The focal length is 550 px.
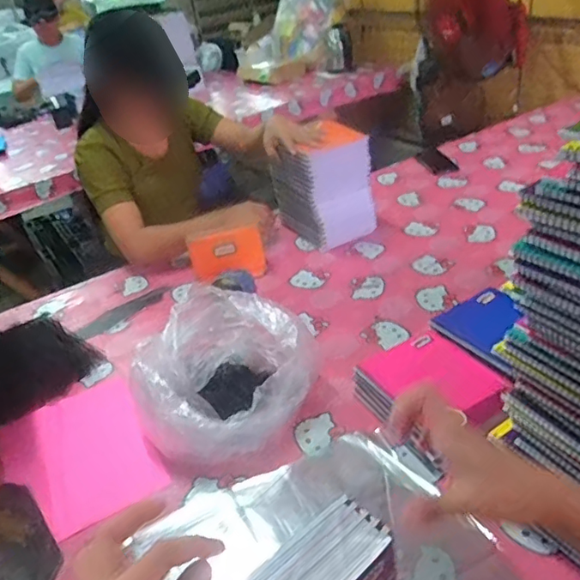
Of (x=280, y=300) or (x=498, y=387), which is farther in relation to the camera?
(x=280, y=300)

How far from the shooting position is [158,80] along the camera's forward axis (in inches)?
55.48

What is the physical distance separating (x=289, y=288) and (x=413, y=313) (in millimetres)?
276

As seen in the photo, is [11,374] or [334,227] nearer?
[11,374]

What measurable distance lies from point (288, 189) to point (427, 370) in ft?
2.044

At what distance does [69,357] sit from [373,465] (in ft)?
2.027

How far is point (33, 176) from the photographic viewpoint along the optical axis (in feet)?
7.073

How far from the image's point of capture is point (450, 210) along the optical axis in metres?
1.414

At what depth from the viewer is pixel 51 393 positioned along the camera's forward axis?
995mm

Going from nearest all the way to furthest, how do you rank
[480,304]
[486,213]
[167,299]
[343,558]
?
[343,558] → [480,304] → [167,299] → [486,213]

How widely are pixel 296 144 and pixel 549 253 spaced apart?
0.814m

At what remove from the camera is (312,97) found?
266.1 centimetres

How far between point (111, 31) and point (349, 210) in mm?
713

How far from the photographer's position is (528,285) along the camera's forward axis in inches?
20.47

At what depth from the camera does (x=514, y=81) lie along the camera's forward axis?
2.357 metres

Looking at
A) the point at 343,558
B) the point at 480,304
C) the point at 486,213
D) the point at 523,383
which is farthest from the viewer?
the point at 486,213

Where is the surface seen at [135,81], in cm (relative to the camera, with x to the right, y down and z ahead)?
(-38.9, -52.6, 140.0)

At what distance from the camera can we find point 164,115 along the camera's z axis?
1.454 meters

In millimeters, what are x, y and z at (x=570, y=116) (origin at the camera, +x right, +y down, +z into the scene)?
(977, -606, 1931)

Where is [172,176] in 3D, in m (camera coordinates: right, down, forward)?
(-0.326, -0.314, 1.529)

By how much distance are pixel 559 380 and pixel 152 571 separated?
42.0cm

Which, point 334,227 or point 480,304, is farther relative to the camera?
point 334,227

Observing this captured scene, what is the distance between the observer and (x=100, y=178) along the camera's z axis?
4.426 feet
